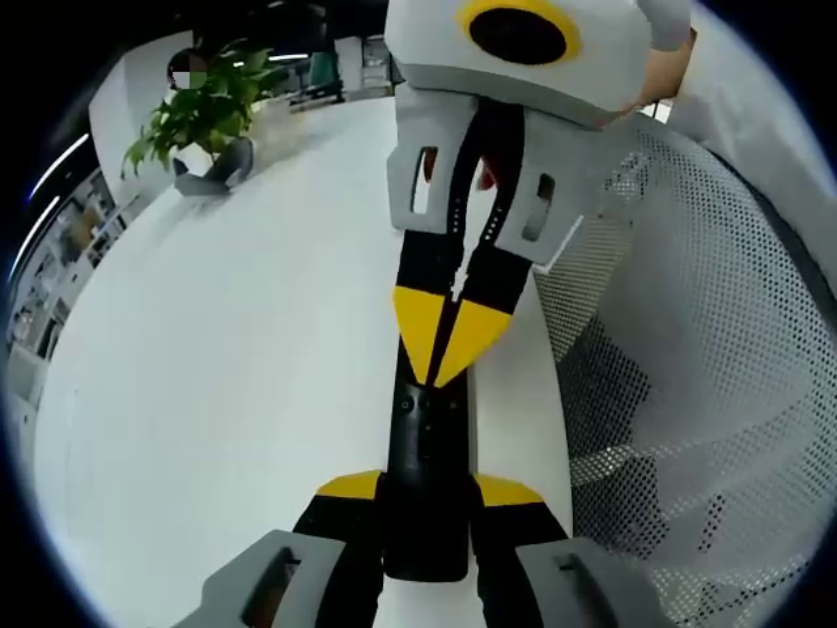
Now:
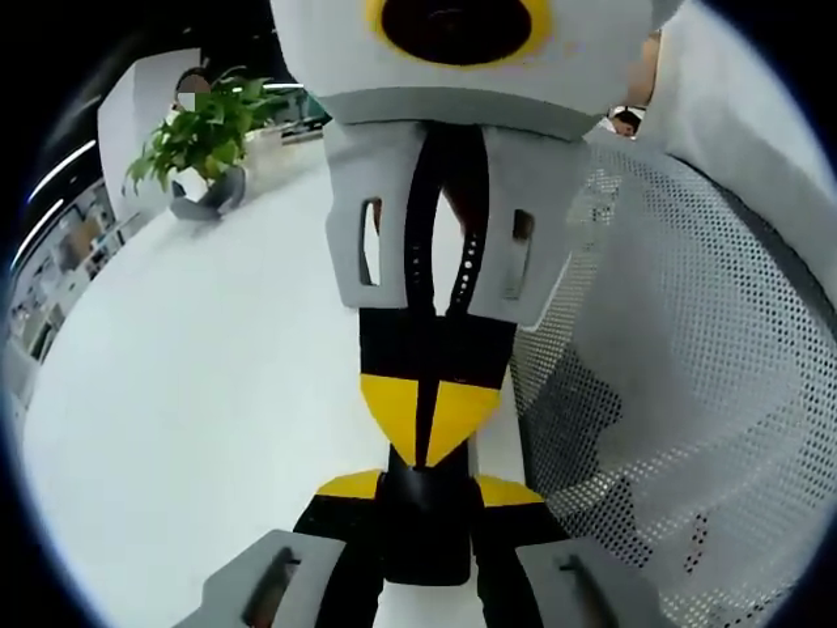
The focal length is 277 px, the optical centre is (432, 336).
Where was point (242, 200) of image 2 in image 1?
[251, 172]
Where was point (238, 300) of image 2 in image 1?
[256, 277]
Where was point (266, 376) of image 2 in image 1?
[294, 359]
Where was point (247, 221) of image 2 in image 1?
[258, 193]
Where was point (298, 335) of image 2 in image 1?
[327, 313]
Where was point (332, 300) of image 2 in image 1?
[361, 274]
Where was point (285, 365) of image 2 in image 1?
[315, 347]
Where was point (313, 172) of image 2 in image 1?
[323, 139]
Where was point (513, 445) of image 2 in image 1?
[554, 427]
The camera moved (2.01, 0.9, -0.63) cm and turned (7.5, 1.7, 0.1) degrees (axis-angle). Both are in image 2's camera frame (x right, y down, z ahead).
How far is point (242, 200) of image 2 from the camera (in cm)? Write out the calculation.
In image 1: (251, 172)
Lens distortion: too large to triangulate
Depth by eye ≈ 41.5 cm
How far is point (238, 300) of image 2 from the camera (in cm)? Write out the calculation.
In image 1: (256, 277)
Lens distortion: too large to triangulate
Depth by eye ≈ 21.6 cm
